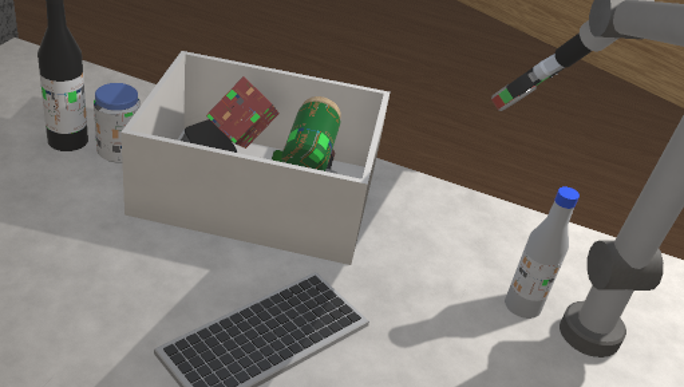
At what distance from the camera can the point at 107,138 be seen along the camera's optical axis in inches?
55.15

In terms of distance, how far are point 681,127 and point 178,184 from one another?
2.435 ft

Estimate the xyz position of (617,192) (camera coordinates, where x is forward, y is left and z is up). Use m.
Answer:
(2.748, -0.948, 0.003)

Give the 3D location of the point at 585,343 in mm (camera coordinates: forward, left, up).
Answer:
(1203, -370, -229)

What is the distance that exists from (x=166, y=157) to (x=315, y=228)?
10.48 inches

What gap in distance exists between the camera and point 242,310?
3.815 feet

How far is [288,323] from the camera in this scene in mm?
1155

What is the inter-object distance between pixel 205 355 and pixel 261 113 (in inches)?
17.40

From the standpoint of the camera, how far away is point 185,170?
124.6 cm

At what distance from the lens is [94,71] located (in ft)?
5.54

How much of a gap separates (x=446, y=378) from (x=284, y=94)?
0.62 m

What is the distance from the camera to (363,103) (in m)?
1.46

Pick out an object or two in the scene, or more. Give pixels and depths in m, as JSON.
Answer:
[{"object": "box", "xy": [242, 113], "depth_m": 1.324}, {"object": "bottle", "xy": [62, 79], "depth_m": 1.354}, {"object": "jar", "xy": [113, 117], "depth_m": 1.372}]

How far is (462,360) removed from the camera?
1.17 m

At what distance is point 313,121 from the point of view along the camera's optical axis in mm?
1272
